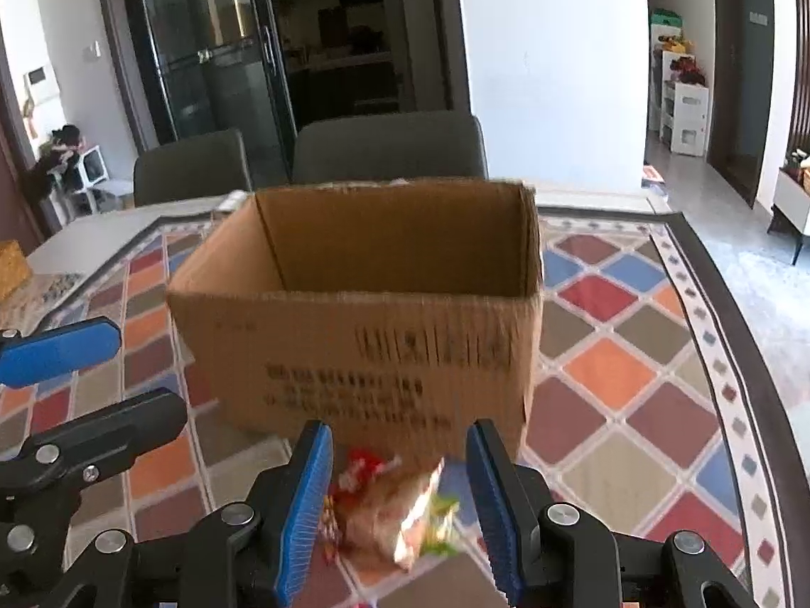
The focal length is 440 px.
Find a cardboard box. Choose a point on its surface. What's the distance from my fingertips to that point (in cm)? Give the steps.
Where the fingertips would meet: pixel (402, 434), depth ≈ 12.9 cm
Cardboard box: pixel (386, 313), depth ≈ 21.6 cm
Ahead = object depth - fingertip depth = 21.6 - 12.9 = 8.7 cm
Right of the fingertips ≈ -0.7 cm
Down from the fingertips ≈ -3.7 cm
Total distance = sqrt(ahead^2 + right^2 + down^2) = sqrt(8.7^2 + (-0.7)^2 + (-3.7)^2) = 9.5 cm
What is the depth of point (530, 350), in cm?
21.5
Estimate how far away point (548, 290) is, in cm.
44.7
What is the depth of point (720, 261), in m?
1.669
